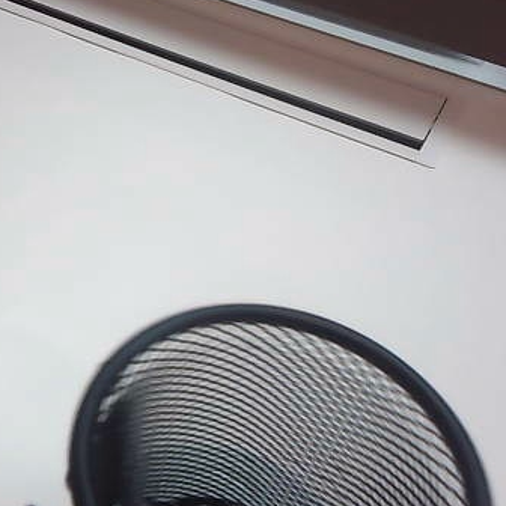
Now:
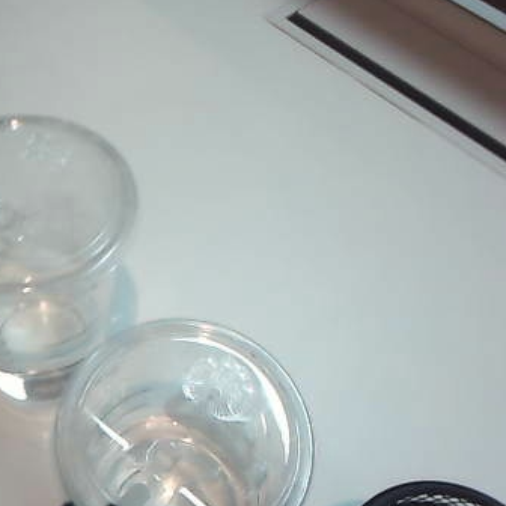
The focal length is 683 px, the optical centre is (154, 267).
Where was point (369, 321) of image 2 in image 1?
[89, 213]
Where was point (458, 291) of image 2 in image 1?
[183, 176]
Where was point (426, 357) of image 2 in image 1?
[158, 235]
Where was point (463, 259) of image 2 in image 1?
[183, 150]
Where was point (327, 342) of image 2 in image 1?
[41, 238]
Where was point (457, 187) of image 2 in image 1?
[167, 97]
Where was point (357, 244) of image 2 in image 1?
[68, 151]
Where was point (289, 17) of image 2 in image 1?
out of view
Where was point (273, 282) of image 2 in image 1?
out of view
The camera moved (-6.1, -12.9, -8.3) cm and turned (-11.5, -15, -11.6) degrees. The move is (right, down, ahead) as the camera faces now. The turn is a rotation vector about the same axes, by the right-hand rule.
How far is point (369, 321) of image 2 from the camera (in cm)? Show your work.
In image 1: (89, 213)
Lens distortion: small
With the camera's turn undone = (89, 213) rotated by (11.5, 15, 11.6) degrees = (297, 75)
Shift in y = 75 − 321 = -246 px
Pixels from centre = 75 − 267 = -192 px
Depth = (focal length × move down − pixels from centre × move ahead) ÷ shift = (683 × (-12.9) − (-192) × (-8.3)) ÷ (-246) = (-8810.7 − 1593.6) ÷ (-246) = -10404.3 ÷ (-246) = 42.3 cm
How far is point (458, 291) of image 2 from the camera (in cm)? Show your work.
In image 1: (183, 176)
Lens distortion: small
With the camera's turn undone = (183, 176) rotated by (11.5, 15, 11.6) degrees = (409, 50)
Shift in y = 50 − 291 = -241 px
Pixels from centre = 50 − 267 = -217 px
Depth = (focal length × move down − pixels from centre × move ahead) ÷ shift = (683 × (-12.9) − (-217) × (-8.3)) ÷ (-241) = (-8810.7 − 1801.1) ÷ (-241) = -10611.8 ÷ (-241) = 44.0 cm
